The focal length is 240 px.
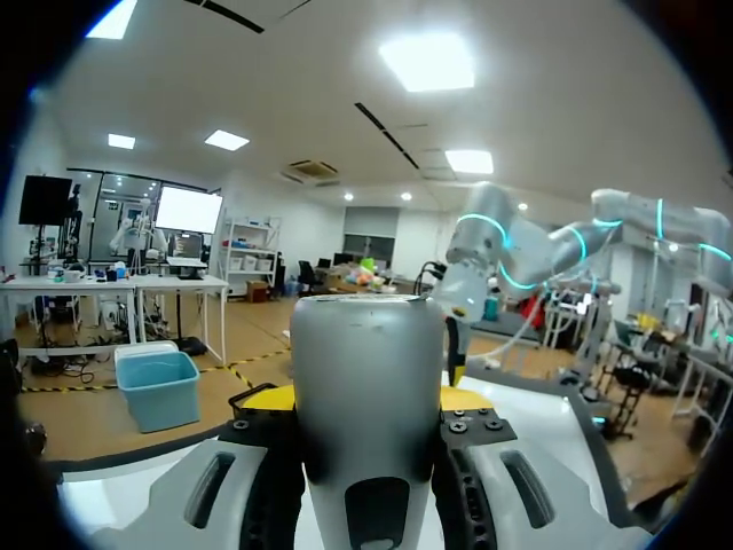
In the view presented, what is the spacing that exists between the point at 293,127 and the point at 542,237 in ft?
10.18

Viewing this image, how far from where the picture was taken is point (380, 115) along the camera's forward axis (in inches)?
83.80

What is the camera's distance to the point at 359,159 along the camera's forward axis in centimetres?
340.2

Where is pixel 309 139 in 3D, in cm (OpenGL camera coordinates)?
(-84.3, 194.8, -279.0)

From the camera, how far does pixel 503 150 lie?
7.519 ft

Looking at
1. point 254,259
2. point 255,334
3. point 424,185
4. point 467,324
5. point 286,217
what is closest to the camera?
point 467,324

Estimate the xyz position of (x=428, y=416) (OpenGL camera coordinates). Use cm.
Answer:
(1.9, -4.4, -7.1)

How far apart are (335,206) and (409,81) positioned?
15.510 ft

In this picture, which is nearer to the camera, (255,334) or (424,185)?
(255,334)

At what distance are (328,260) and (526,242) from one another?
19.227 feet

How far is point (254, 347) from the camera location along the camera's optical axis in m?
2.31

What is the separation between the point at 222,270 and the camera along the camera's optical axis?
3949 mm

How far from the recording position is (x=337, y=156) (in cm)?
334.9

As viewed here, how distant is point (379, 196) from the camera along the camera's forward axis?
4.78 metres

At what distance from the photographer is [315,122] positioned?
234.4 cm

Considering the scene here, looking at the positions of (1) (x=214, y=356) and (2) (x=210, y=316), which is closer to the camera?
(1) (x=214, y=356)

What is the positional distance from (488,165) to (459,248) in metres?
3.17

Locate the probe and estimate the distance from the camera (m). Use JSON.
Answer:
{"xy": [367, 356], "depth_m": 0.067}
